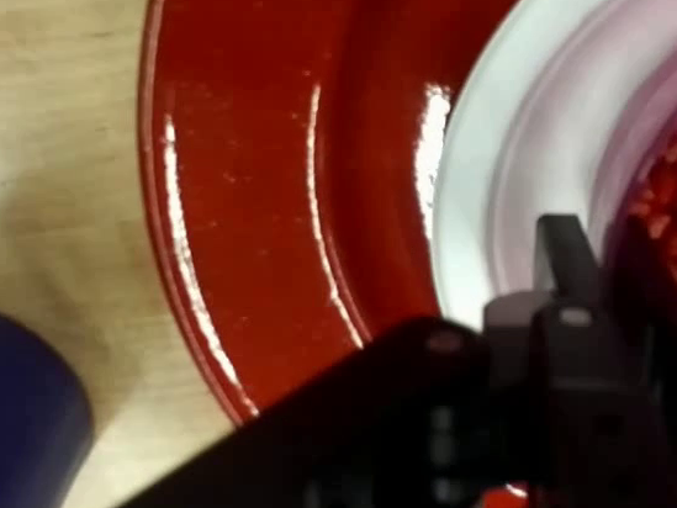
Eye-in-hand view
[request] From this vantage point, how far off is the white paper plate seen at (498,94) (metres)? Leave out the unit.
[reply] 0.173
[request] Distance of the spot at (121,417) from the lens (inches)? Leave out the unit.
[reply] 9.7
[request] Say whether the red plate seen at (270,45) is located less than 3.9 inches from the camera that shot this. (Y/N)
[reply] N
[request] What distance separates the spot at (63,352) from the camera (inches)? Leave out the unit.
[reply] 9.4
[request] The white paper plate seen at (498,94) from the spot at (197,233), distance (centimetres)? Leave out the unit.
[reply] 6.8
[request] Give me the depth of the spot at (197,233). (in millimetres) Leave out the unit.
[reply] 191
